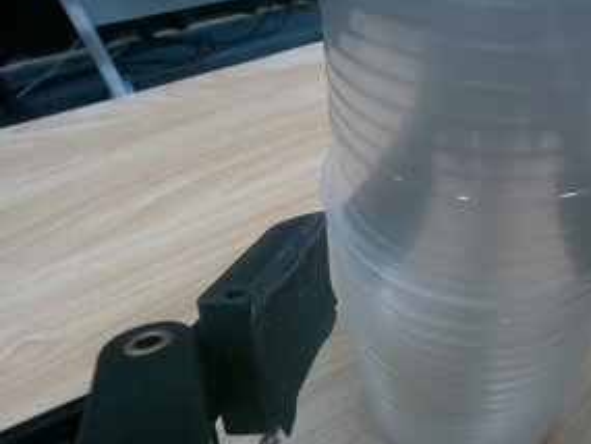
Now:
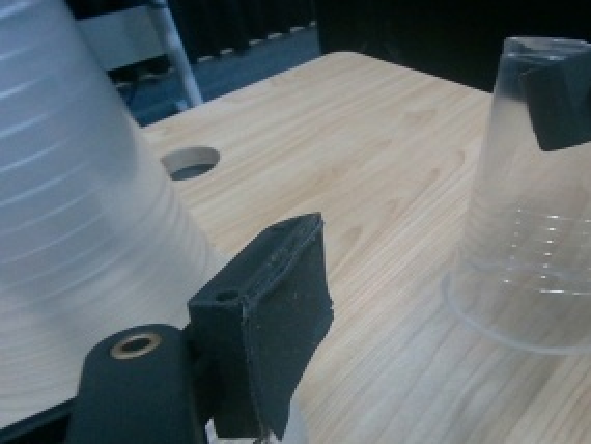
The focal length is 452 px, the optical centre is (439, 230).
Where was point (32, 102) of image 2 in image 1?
out of view
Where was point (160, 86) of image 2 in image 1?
[310, 13]
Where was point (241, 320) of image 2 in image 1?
on the gripper
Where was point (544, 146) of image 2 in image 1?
out of view
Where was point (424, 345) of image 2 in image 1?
out of view
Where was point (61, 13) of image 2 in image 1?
out of view
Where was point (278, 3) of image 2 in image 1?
out of view
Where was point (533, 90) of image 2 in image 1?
out of view
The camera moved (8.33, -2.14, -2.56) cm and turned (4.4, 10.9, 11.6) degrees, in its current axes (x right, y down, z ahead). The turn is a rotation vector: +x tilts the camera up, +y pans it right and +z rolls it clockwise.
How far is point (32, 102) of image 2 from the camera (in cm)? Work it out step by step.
In image 1: out of view, so can't triangulate
Depth by eye ≈ 7.6 cm
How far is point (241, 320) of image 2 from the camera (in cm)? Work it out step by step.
In image 1: it moves with the camera, so can't triangulate
Depth by eye ≈ 6.0 cm
